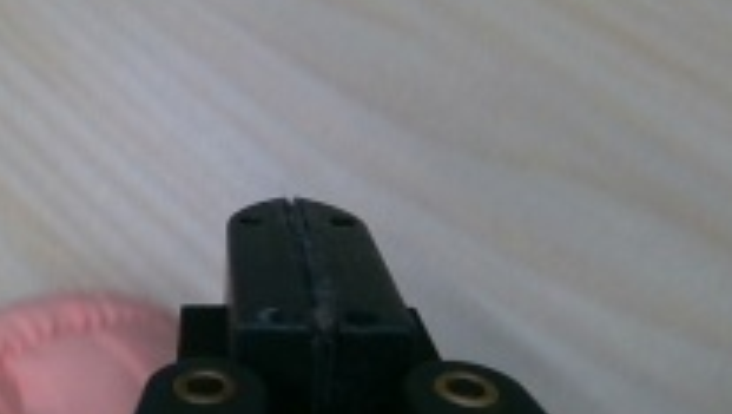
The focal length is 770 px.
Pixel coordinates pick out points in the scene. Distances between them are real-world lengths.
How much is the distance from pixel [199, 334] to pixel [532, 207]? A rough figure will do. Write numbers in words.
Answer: Nine centimetres
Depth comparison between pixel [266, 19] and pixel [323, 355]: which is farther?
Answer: Pixel [266, 19]
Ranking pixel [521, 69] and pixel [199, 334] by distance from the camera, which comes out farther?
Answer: Pixel [521, 69]
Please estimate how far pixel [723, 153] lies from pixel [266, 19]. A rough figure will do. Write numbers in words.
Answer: Ten centimetres
